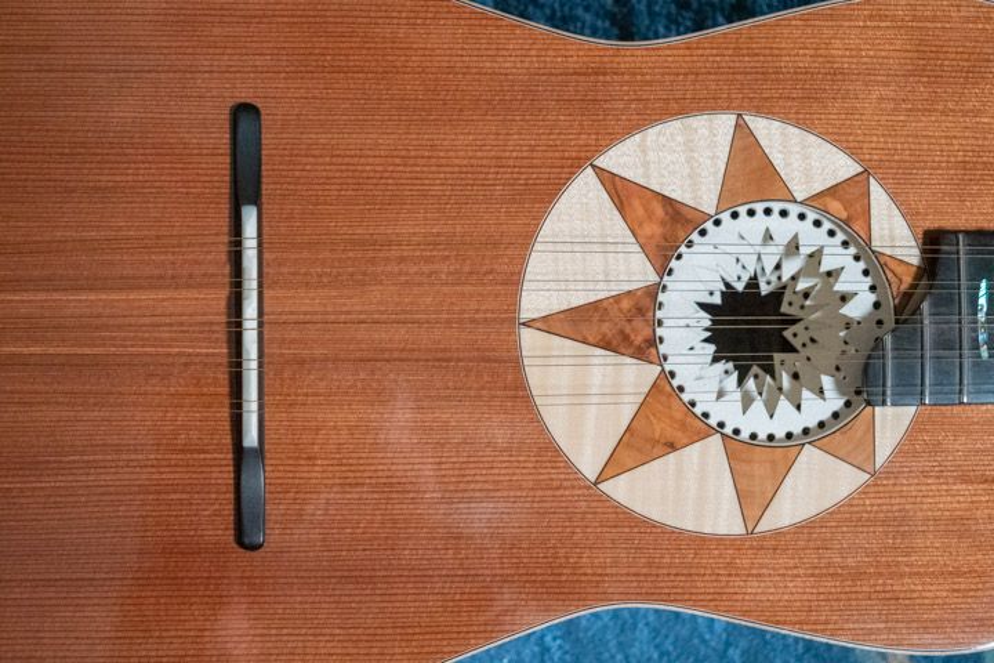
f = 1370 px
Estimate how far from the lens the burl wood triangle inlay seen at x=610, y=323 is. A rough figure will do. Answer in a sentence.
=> The burl wood triangle inlay seen at x=610, y=323 is at a depth of 47 centimetres.
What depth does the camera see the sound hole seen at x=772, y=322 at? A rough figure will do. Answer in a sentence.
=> Measured from the camera, the sound hole seen at x=772, y=322 is 47 centimetres away.
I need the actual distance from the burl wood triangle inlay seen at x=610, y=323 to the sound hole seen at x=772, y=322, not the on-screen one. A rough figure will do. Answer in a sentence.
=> From the burl wood triangle inlay seen at x=610, y=323 to the sound hole seen at x=772, y=322 it is 6 centimetres.
